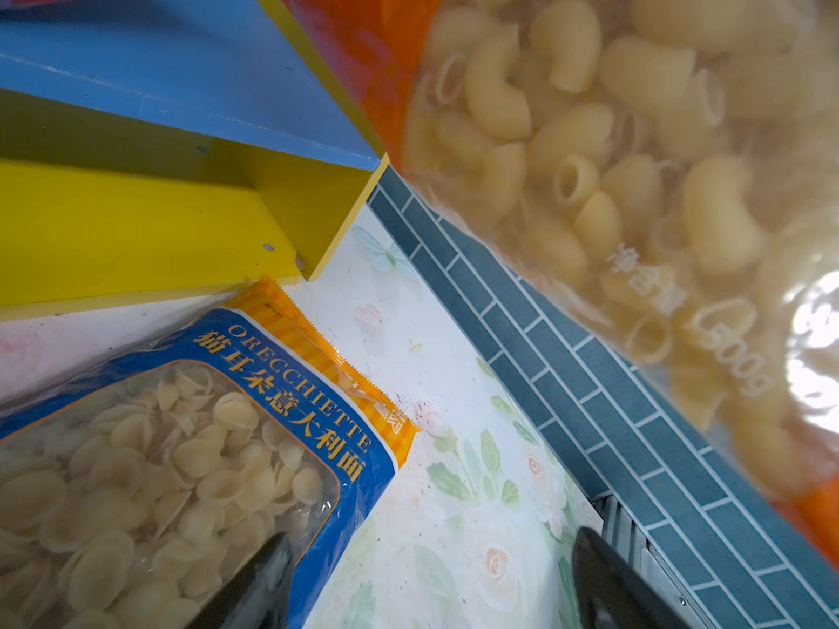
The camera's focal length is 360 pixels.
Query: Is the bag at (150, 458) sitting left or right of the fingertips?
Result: left
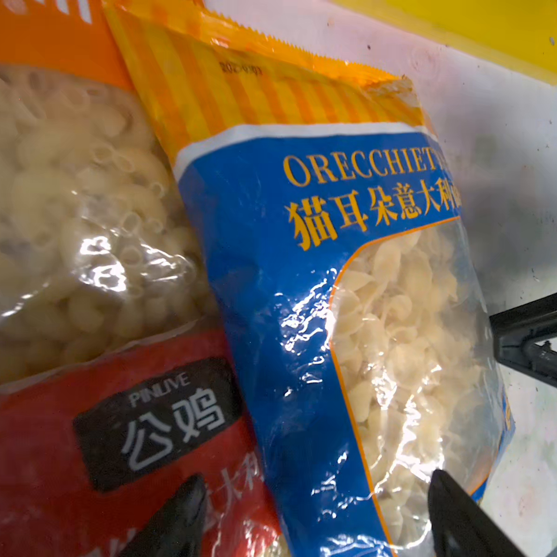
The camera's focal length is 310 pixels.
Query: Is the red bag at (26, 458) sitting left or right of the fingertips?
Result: left
